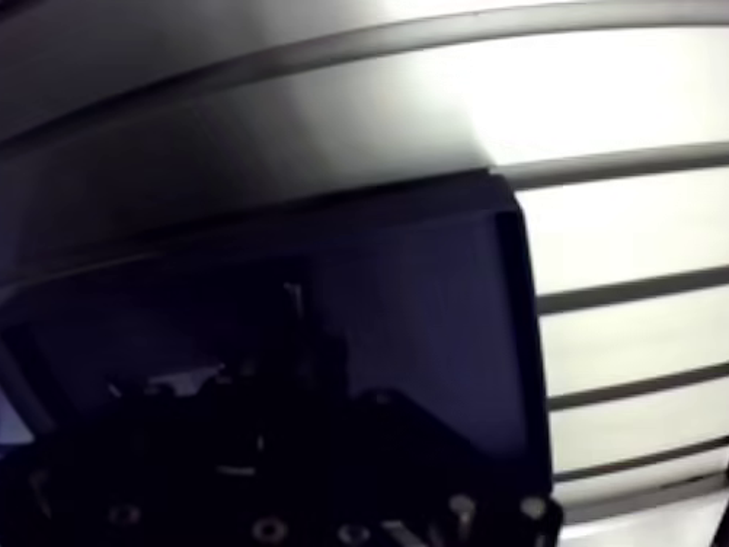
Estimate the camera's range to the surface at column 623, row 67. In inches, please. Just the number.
6.0
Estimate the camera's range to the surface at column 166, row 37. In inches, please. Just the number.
6.2
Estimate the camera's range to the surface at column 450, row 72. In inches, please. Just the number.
6.2
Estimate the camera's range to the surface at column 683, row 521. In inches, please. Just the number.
9.5
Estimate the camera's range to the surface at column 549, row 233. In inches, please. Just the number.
7.2
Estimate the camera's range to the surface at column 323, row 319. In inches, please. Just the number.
7.6
